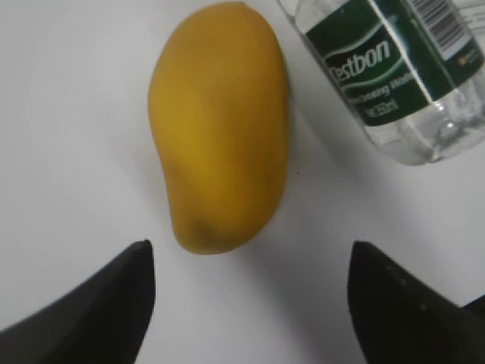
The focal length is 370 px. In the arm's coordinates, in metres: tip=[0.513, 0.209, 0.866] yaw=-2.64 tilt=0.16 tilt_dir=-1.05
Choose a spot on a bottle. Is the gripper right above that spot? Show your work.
Bottle: pixel (403, 61)
Going straight down, the gripper lands at: (249, 222)
Offset right in the picture ≈ 0.060 m
Offset up in the picture ≈ 0.071 m
Picture right, in the arm's axes = (cos(yaw), sin(yaw)) = (cos(-2.64), sin(-2.64)) = (-0.877, -0.481)
Picture up, in the arm's axes = (-sin(yaw), cos(yaw)) = (0.481, -0.877)
Move = offset right × picture right + offset up × picture up = 0.060 × (-0.877, -0.481) + 0.071 × (0.481, -0.877) = (-0.018, -0.091) m
Goal = tip + move = (0.513, 0.209) + (-0.018, -0.091) = (0.495, 0.118) m
Distance to move = √((-0.018)² + (-0.091)²) = 0.093 m
Lined up (within 0.02 m)? 0.093 ≥ 0.02, so no
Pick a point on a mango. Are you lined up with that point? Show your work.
Mango: pixel (217, 95)
Going straight down, the gripper lands at: (249, 222)
Offset right in the picture ≈ -0.013 m
Offset up in the picture ≈ 0.057 m
Picture right, in the arm's axes = (cos(yaw), sin(yaw)) = (cos(-2.64), sin(-2.64)) = (-0.877, -0.481)
Picture up, in the arm's axes = (-sin(yaw), cos(yaw)) = (0.481, -0.877)
Move = offset right × picture right + offset up × picture up = -0.013 × (-0.877, -0.481) + 0.057 × (0.481, -0.877) = (0.039, -0.044) m
Goal = tip + move = (0.513, 0.209) + (0.039, -0.044) = (0.552, 0.165) m
Distance to move = √(0.039² + (-0.044)²) = 0.059 m
Lined up (within 0.02 m)? 0.059 ≥ 0.02, so no
